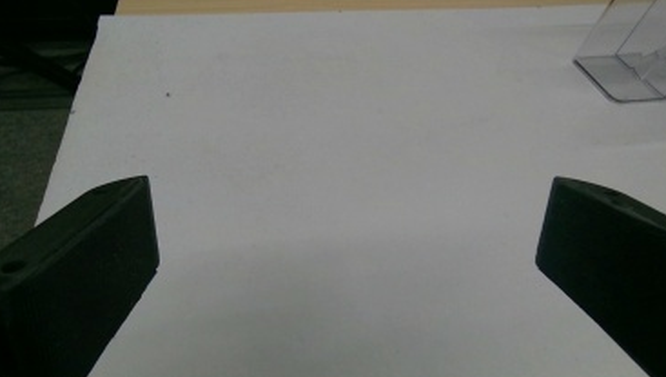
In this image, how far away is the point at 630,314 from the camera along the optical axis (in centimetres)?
7.6

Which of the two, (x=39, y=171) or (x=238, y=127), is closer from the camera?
(x=238, y=127)

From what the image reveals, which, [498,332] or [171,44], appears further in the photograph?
[171,44]

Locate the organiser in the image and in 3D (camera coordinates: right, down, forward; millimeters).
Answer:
[652,46], at (241, -108, 302)

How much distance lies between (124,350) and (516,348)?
173 mm

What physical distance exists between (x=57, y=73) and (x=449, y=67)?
1262 millimetres

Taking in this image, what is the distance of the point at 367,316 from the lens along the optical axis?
18.4cm

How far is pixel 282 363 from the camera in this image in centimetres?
16.7

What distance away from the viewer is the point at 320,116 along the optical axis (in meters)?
0.265

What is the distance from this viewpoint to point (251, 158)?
0.237m

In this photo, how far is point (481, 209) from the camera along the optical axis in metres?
0.229

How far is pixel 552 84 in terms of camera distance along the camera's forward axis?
0.313 meters

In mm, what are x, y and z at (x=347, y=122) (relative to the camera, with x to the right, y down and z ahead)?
(9, -44, 264)

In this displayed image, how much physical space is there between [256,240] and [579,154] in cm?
21.8

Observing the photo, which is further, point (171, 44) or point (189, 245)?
point (171, 44)

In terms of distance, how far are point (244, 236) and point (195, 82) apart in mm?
134

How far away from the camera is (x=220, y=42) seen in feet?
1.015

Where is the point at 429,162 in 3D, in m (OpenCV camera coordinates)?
(0.060, -0.016, 0.248)
